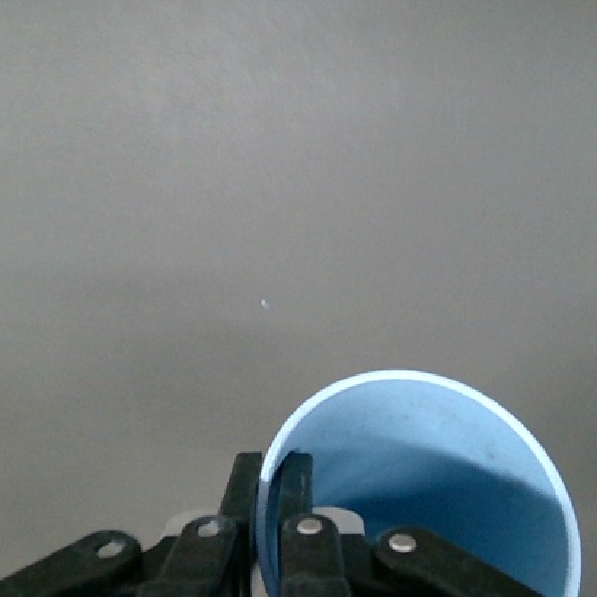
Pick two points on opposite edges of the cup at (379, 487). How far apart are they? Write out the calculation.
Physical span ≈ 8.0 cm
Edges: (257, 485), (566, 492)
Span in pixels = √((566 - 257)² + (492 - 485)²) = 309 px
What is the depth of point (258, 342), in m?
0.484
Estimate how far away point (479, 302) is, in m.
0.420
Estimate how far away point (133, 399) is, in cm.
53.8
